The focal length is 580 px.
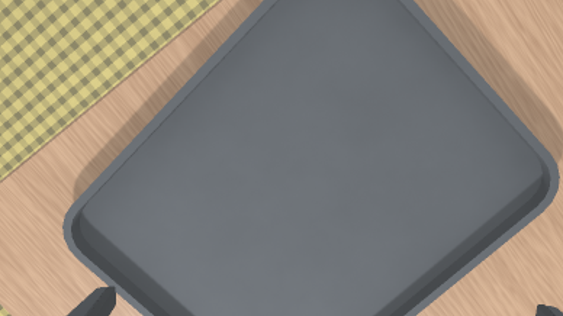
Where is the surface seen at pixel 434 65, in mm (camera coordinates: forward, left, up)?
(420, -110, 66)

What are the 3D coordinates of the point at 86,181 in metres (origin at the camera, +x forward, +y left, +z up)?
(0.461, 0.153, -0.019)

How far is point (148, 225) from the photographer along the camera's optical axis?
0.46m

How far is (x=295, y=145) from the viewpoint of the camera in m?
0.44

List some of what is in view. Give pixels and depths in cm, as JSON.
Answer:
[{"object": "tray", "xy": [311, 186], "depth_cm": 44.6}]

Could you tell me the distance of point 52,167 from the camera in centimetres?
46.0

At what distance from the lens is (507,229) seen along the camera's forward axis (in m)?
0.43

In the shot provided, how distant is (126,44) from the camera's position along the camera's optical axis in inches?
46.11

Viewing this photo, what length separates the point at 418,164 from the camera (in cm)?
43.7

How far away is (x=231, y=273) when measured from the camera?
1.534 feet

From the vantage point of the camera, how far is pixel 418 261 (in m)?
0.46
